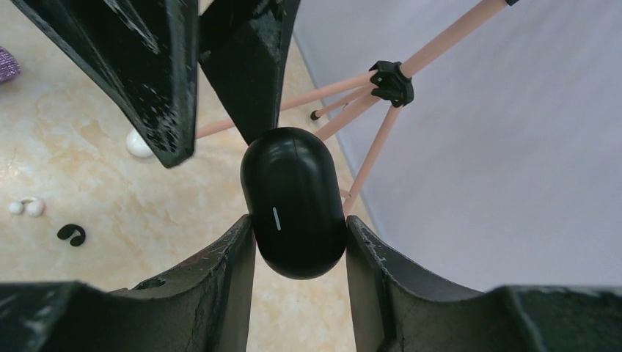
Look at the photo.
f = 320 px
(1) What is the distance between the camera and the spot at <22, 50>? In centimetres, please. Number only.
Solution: 39.9
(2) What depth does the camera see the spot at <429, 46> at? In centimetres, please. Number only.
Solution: 34.0
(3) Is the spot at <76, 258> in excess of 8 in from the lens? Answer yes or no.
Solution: yes
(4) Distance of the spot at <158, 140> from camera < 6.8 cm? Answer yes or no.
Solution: no
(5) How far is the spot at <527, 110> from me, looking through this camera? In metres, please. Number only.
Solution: 0.487
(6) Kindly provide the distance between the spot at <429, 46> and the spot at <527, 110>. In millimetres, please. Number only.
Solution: 257
